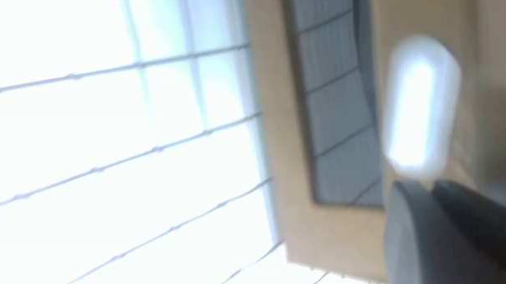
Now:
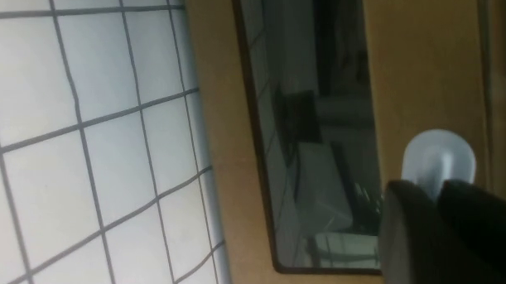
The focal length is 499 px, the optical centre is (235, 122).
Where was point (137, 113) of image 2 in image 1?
[192, 61]
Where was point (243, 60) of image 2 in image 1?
[285, 16]
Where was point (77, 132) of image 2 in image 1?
[137, 69]
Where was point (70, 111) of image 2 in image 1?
[132, 51]
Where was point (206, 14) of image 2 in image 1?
out of view
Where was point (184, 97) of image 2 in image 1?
[238, 51]
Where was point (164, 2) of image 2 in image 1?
out of view
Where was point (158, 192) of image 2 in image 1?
[207, 127]
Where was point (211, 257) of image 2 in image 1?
[258, 190]
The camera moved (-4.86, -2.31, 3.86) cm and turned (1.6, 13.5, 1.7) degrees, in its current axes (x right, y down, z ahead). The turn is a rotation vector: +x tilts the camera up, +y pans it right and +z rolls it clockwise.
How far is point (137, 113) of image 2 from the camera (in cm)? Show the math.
Same point in image 1: (192, 61)
Lens distortion: small
With the camera's turn undone = (192, 61) rotated by (-1.6, -13.5, -1.7) degrees = (67, 76)
Parallax in x = 67 - 137 = -70 px
Pixels from centre = 67 - 235 = -168 px
Depth = (focal length * move right - pixels from centre * move ahead) / parallax = (499 * (-4.86) - (-168) * 3.86) / (-70) = (-2425.14 - (-648.48)) / (-70) = -1776.66 / (-70) = 25.4 cm
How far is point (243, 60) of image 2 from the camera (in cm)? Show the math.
Same point in image 1: (285, 16)
Lens distortion: small
With the camera's turn undone = (285, 16) rotated by (-1.6, -13.5, -1.7) degrees = (164, 30)
Parallax in x = 164 - 243 = -79 px
Pixels from centre = 164 - 235 = -71 px
Depth = (focal length * move right - pixels from centre * move ahead) / parallax = (499 * (-4.86) - (-71) * 3.86) / (-79) = (-2425.14 - (-274.06)) / (-79) = -2151.08 / (-79) = 27.2 cm
